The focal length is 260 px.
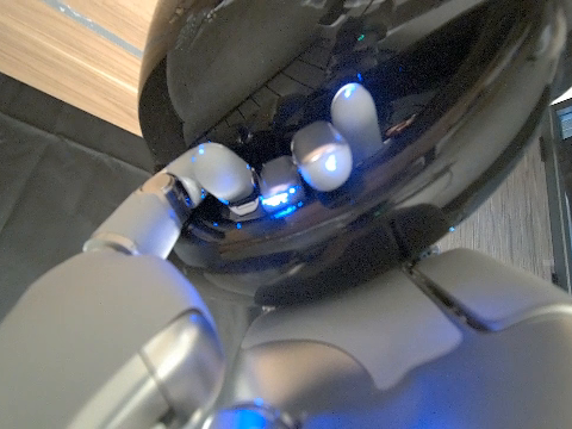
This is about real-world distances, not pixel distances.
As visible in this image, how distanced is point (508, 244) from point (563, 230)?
0.644 ft

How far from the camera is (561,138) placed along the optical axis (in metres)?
1.29

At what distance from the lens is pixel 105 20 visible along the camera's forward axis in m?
0.38

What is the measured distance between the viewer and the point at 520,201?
1289 mm

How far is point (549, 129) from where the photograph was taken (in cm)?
135.1

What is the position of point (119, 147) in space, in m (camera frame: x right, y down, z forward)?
(-0.365, -0.135, 0.589)

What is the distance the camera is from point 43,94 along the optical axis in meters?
0.54

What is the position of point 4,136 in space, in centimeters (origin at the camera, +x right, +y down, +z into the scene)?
(-52.2, -13.2, 49.9)

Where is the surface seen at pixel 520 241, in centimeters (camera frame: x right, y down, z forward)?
(110.1, 11.7, 123.4)

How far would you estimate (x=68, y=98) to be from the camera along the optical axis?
0.56 m

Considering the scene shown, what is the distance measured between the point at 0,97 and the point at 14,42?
0.368 ft

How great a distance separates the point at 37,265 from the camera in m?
0.50

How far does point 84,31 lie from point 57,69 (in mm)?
150

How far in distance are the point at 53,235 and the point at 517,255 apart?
1.69 m

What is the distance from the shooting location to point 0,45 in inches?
18.49

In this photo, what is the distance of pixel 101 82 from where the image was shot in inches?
19.89

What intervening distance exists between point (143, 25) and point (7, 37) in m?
0.28
